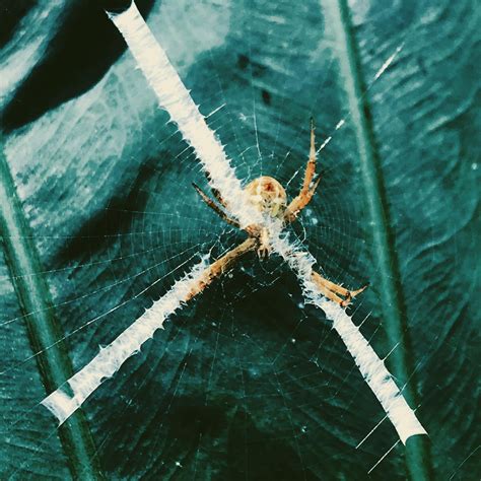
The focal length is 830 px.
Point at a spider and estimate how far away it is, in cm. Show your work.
Location: (259, 234)
Opposite edges: (208, 176), (354, 295)
Apparent size = sqrt((354 - 208)**2 + (295 - 176)**2) = 188 px
Physical size ~ 2.7 cm
Depth = focal length * physical size / apparent size = 830 * 2.7 / 188 = 11.9 cm
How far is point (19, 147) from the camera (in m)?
0.121
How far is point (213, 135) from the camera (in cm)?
11.7
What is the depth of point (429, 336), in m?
0.120
